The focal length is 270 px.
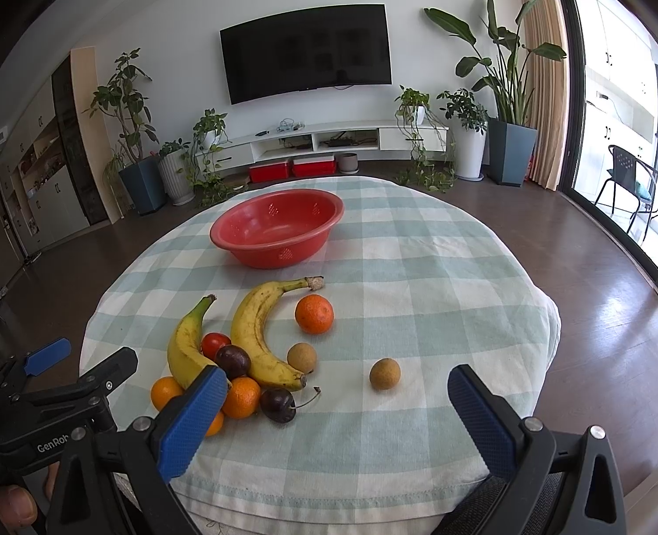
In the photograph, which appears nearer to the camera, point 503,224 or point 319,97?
point 503,224

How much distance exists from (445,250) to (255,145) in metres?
2.052

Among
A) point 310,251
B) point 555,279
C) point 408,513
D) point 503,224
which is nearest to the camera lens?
point 408,513

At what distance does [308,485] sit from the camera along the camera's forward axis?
0.145 metres

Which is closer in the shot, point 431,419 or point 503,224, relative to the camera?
point 431,419

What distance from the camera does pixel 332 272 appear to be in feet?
1.126

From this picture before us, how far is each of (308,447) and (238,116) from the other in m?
2.497

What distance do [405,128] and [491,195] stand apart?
0.794m

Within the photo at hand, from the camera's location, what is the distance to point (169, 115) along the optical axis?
1.914 metres

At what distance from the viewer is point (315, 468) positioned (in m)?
0.156

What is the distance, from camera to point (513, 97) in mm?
1390

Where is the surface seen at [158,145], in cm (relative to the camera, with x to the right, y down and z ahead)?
(-163.9, -121.4, 201.8)

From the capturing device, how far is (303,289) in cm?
32.6

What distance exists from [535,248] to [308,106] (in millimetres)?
1988

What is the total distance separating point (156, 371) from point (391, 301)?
0.917ft

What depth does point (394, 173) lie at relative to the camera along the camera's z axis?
201.7 centimetres

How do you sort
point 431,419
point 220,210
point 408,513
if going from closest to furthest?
point 408,513, point 431,419, point 220,210

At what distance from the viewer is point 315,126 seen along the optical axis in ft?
6.516

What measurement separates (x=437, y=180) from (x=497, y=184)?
62.3 cm

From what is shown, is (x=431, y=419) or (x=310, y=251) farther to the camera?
(x=310, y=251)

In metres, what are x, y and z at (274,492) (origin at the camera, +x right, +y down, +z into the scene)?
(-0.041, 0.160, 0.140)

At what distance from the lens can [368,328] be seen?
0.266m

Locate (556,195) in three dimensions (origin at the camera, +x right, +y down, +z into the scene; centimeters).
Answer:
(201.5, -70.2, 171.2)
